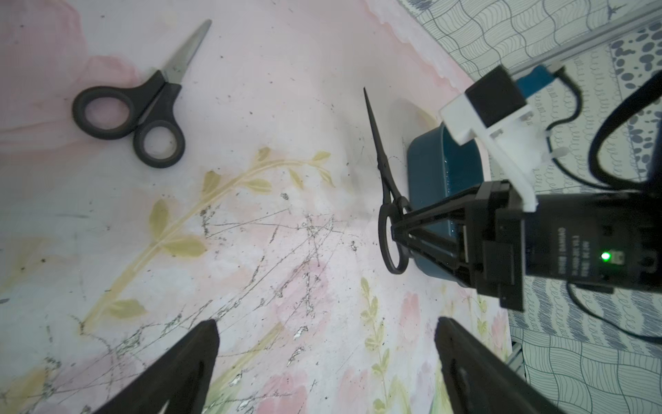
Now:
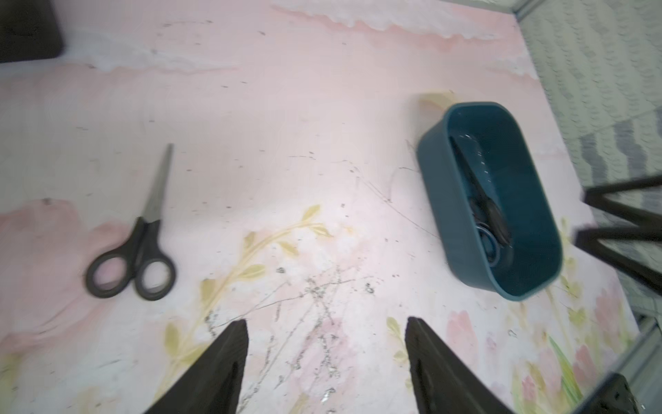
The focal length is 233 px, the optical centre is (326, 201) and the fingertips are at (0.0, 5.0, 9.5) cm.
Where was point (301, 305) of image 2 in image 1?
[295, 237]
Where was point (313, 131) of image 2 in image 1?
[337, 88]
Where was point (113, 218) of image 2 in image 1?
[125, 57]
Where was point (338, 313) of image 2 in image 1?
[325, 257]
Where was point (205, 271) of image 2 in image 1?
[213, 163]
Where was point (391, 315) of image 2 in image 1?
[365, 276]
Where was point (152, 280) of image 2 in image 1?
[153, 145]
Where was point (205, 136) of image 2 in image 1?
[245, 34]
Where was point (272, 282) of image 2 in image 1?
[275, 204]
